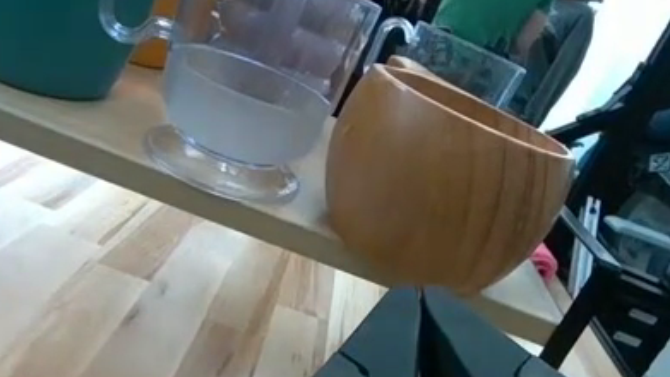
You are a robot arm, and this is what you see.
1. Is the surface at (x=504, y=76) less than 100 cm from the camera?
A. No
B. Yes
B. Yes
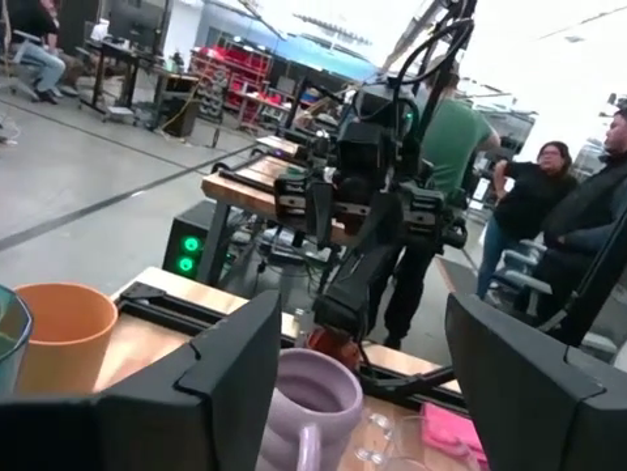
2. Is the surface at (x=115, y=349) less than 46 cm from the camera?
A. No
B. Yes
A. No
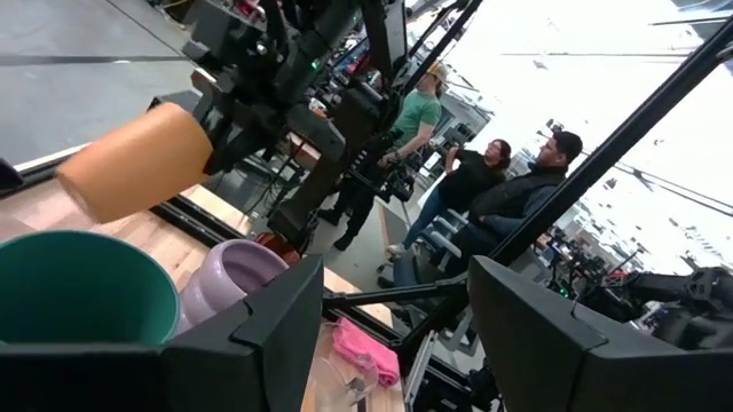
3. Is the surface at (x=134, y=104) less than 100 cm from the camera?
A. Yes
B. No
B. No
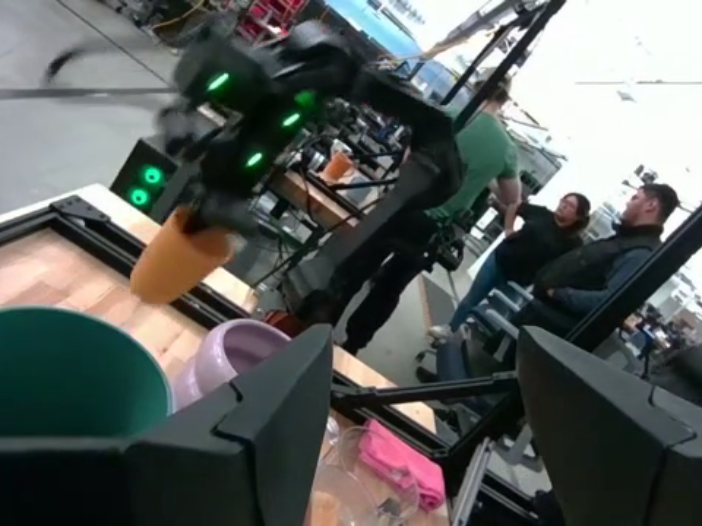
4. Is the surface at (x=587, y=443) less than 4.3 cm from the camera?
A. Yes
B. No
B. No
